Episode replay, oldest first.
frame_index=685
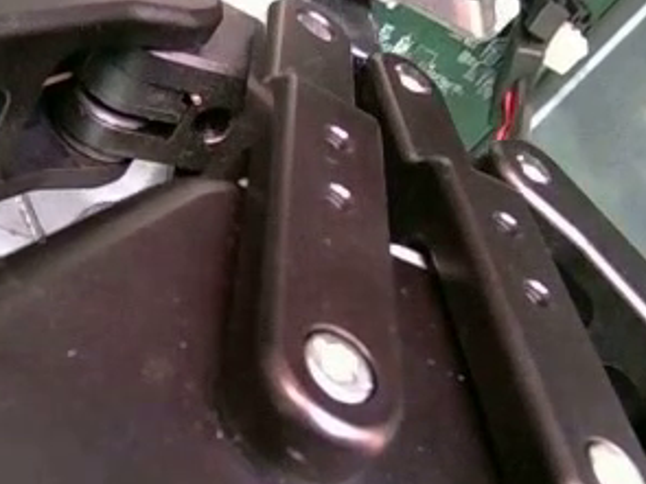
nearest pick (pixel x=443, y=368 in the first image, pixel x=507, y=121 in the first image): pixel x=443, y=368 in the first image
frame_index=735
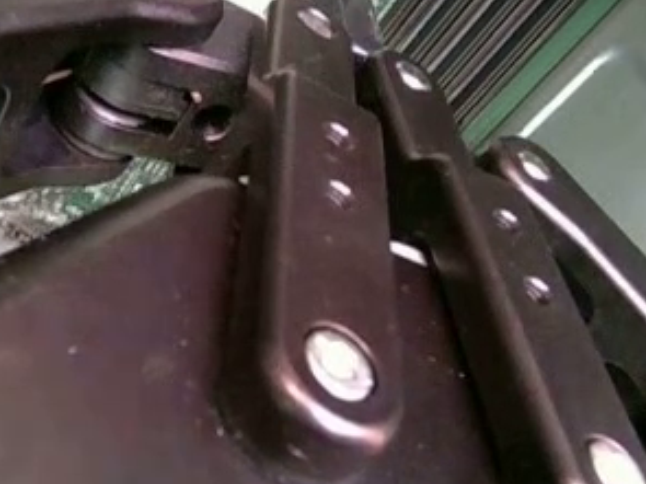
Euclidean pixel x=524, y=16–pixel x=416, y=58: 2.6 cm
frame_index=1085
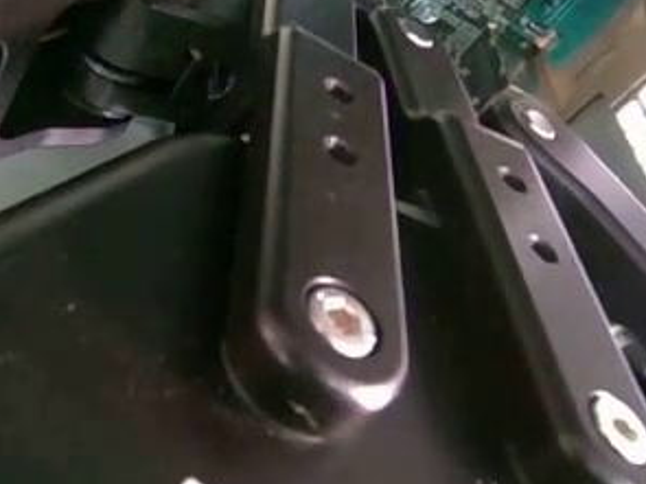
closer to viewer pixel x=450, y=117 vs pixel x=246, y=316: pixel x=246, y=316
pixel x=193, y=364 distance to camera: 6.3 cm
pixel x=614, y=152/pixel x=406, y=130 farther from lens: pixel x=614, y=152
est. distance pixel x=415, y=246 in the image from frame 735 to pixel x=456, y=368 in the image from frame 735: 1.9 cm
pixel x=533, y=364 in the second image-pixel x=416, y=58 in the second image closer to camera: pixel x=533, y=364 in the second image
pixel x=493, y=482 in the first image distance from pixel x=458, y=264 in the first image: 2.4 cm
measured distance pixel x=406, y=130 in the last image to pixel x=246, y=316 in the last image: 4.7 cm
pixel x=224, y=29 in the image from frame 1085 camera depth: 10.5 cm
